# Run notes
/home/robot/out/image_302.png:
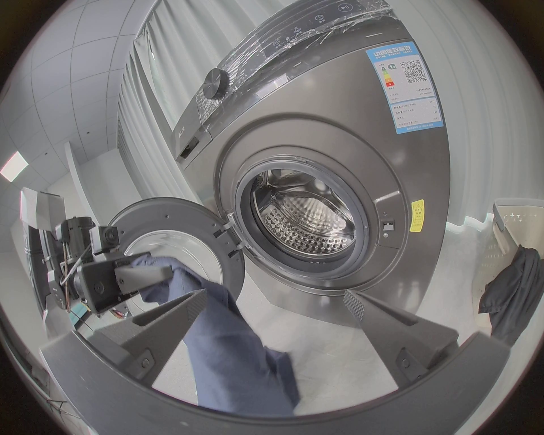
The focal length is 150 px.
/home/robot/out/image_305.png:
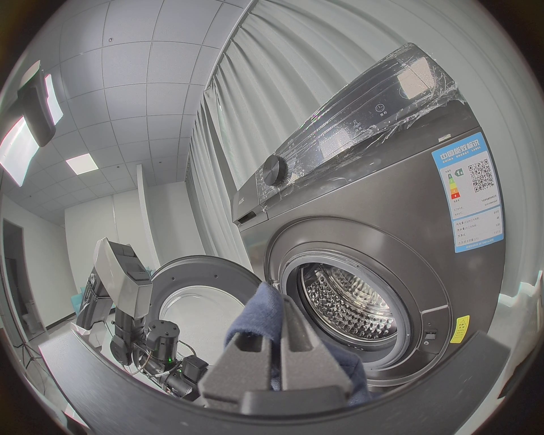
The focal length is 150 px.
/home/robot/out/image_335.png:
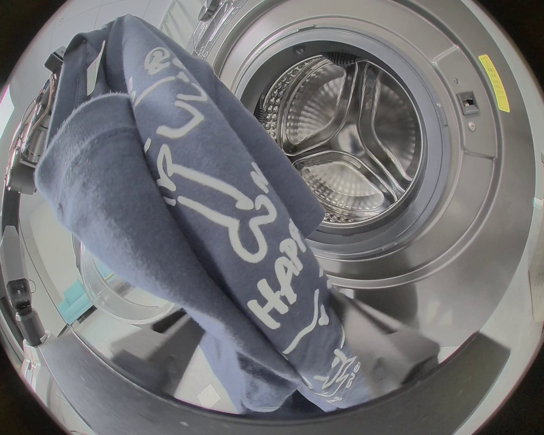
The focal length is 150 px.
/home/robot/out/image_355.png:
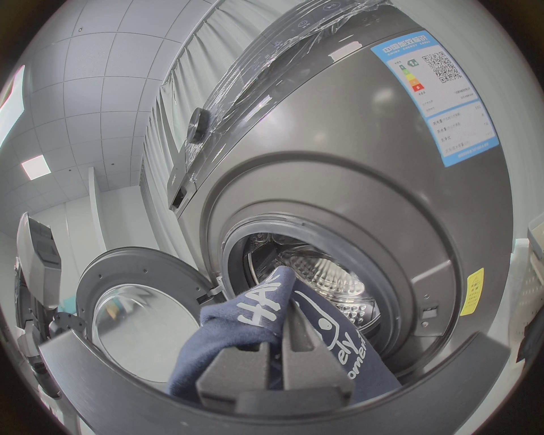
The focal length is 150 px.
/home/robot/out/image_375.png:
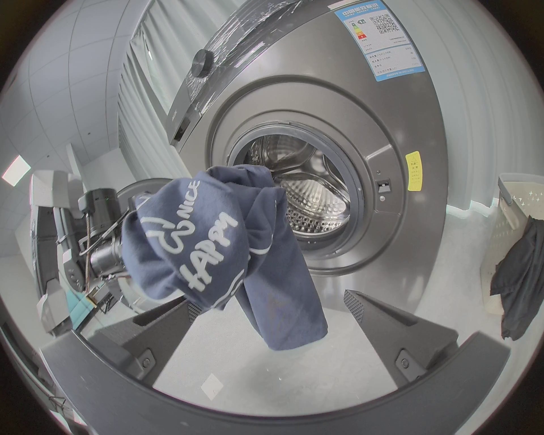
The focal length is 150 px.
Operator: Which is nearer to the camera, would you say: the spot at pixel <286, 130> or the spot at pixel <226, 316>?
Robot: spot at pixel <286, 130>
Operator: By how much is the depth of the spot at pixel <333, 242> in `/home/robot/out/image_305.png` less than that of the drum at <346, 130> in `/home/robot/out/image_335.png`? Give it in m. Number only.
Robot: 0.119
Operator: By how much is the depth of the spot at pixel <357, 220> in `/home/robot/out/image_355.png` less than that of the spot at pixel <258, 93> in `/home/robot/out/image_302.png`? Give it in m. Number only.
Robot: 0.064
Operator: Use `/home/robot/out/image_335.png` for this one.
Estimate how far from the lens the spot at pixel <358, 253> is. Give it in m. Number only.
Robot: 0.192
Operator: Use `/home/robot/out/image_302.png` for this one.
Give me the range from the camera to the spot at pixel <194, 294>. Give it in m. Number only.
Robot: 0.083
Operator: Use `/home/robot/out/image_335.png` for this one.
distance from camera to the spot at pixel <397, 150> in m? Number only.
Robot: 0.294
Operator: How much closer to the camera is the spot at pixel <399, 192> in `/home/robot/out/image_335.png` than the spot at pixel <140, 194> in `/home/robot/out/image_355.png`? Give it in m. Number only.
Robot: 2.651
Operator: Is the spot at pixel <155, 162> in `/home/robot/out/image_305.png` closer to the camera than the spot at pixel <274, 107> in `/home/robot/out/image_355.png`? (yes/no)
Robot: no
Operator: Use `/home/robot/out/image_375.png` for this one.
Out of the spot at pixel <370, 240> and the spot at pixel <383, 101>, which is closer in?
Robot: spot at pixel <383, 101>
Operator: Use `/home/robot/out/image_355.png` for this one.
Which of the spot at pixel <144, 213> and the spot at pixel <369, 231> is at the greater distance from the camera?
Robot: spot at pixel <144, 213>
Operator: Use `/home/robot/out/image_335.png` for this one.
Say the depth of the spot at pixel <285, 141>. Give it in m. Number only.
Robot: 0.500
